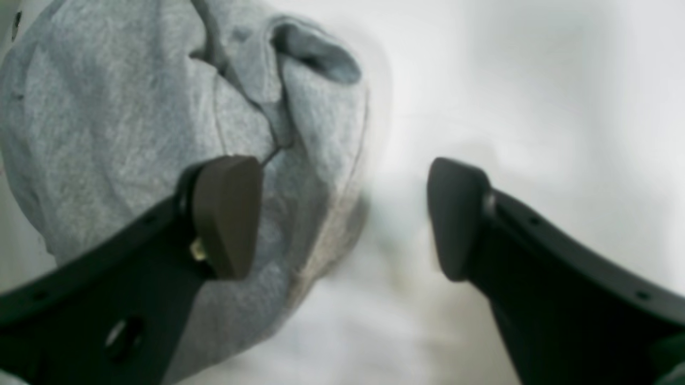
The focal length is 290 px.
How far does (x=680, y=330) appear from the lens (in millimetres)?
39

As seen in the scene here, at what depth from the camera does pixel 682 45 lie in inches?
4.54

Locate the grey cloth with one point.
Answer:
(106, 133)
